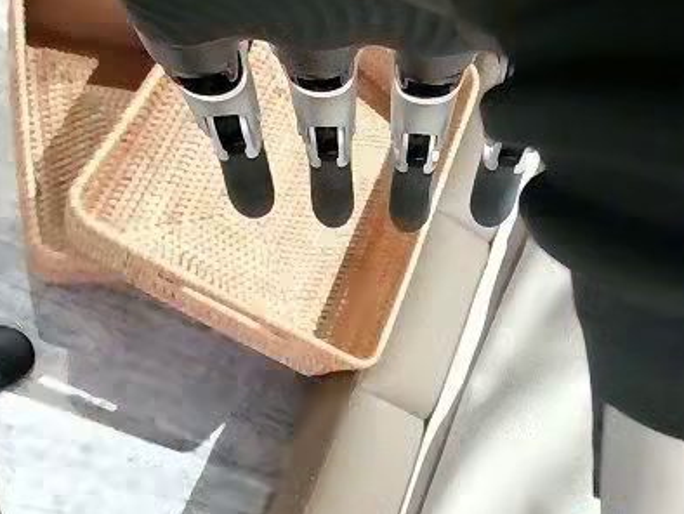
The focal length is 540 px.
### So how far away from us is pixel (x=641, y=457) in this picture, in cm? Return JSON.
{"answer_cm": 6.8}

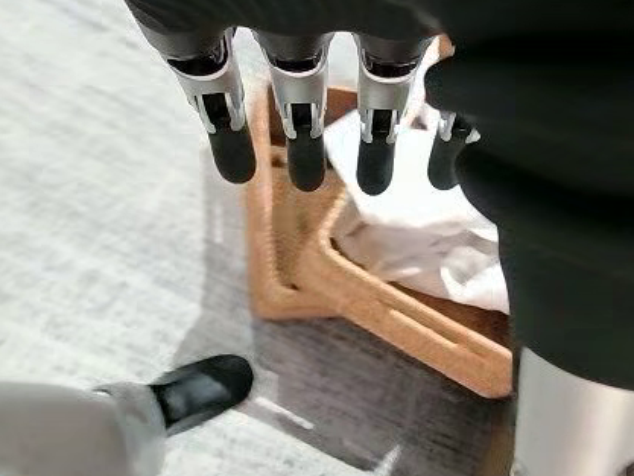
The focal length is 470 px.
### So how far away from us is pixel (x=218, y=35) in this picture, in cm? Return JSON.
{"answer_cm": 12.0}

